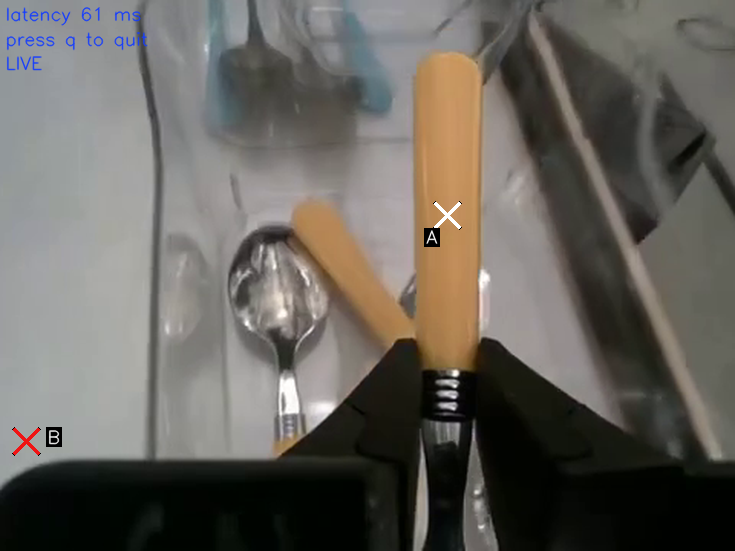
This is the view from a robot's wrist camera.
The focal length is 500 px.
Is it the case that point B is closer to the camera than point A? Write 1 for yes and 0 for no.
0

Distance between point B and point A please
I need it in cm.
About 17.7 cm.

